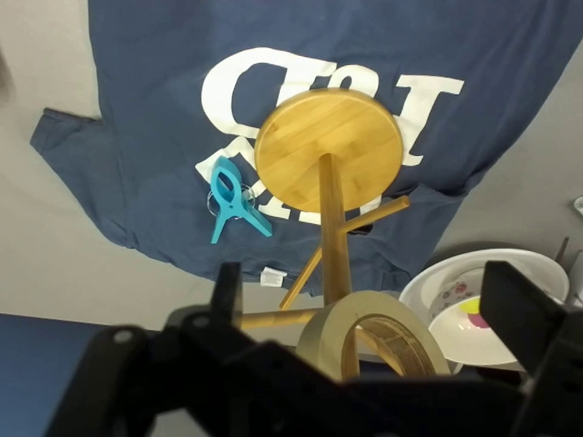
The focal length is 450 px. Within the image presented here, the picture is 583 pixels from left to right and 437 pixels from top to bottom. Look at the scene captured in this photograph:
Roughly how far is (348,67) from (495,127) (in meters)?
0.185

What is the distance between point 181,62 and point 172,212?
21.6 cm

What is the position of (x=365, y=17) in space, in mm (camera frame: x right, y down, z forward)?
(69, -187, 419)

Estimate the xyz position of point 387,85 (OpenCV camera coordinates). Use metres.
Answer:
(0.099, -0.138, 0.465)

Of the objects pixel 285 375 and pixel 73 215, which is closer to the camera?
pixel 285 375

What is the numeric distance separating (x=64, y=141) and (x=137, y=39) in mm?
163

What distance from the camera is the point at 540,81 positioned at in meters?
0.466

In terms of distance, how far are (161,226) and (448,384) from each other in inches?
22.10

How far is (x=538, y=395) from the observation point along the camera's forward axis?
0.273ft

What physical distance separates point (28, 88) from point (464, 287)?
57.5cm

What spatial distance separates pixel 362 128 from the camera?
488 mm

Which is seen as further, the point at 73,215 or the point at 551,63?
the point at 73,215

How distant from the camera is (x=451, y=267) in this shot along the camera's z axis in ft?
2.060

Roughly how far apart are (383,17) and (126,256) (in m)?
0.484

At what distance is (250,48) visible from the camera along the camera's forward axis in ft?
1.438

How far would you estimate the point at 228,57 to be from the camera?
0.446 m

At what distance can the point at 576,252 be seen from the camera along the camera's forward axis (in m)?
0.641

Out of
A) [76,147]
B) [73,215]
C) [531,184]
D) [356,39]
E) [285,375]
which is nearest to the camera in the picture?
[285,375]

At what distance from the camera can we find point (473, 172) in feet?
1.796

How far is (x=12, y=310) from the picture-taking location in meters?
0.778

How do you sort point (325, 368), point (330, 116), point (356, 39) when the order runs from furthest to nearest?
point (330, 116), point (356, 39), point (325, 368)

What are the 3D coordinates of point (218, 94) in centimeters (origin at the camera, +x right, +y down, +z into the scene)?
(-7.8, -13.3, 47.3)

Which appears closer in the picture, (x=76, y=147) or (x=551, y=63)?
(x=551, y=63)
